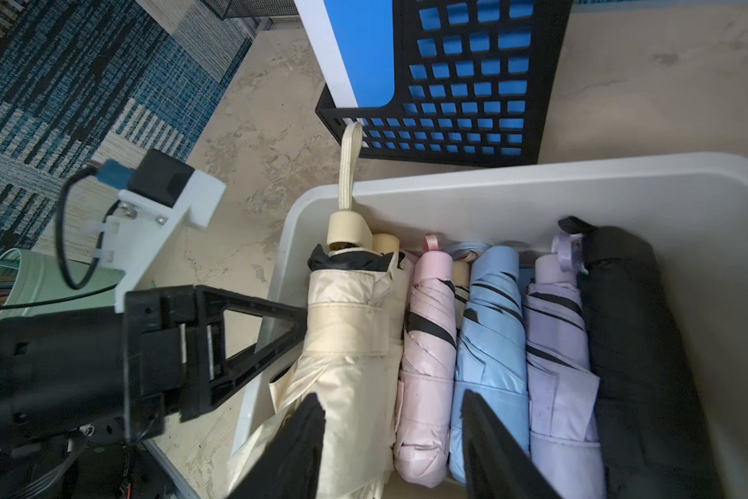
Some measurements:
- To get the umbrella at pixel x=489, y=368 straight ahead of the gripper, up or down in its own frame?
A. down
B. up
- A
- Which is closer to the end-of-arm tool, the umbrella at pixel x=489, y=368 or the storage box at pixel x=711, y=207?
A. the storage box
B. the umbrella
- B
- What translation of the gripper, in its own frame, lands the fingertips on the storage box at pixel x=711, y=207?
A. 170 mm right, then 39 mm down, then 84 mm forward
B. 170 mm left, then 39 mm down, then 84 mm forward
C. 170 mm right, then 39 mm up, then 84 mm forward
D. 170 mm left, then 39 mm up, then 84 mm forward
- C
